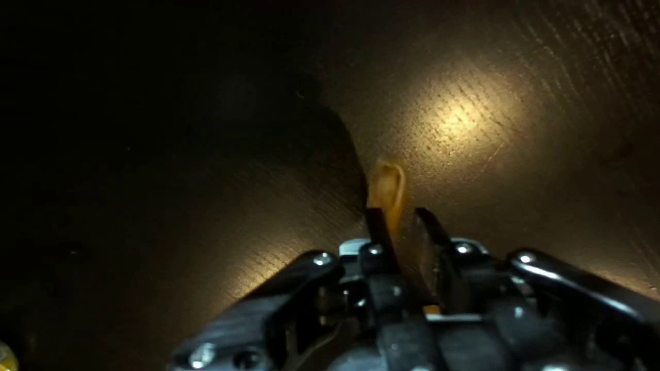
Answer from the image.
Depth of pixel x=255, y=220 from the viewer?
Depth: 246 millimetres.
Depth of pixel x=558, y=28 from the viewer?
Depth: 221 millimetres.
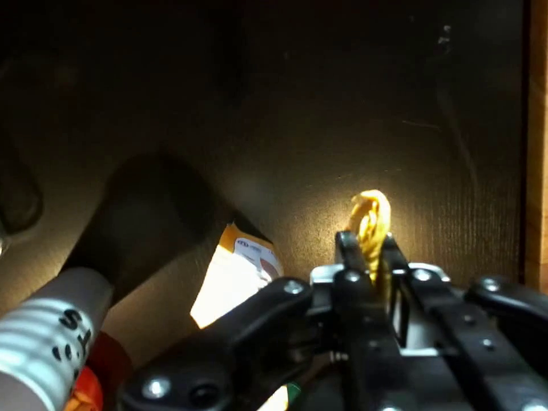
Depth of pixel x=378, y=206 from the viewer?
Depth: 164 millimetres.
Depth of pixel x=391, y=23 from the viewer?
Depth: 381 millimetres.
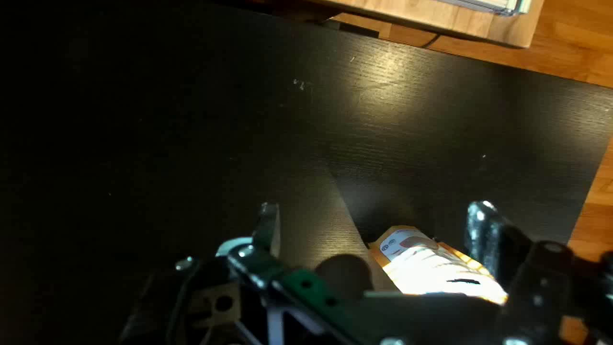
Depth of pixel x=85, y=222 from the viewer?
Depth: 453 millimetres.
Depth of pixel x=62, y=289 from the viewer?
Depth: 473 millimetres.
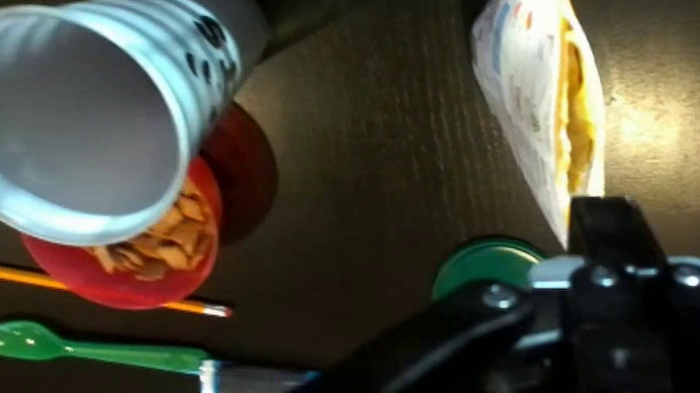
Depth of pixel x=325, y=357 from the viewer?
Depth: 553 millimetres.
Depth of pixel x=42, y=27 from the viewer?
Depth: 312 millimetres.
